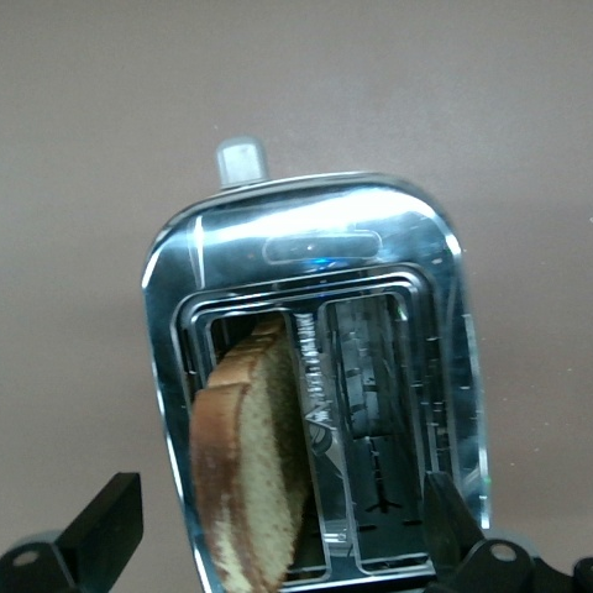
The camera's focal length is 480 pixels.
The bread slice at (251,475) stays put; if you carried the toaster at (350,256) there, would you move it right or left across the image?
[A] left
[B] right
[A] left
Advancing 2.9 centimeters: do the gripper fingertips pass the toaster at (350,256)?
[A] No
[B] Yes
[A] No
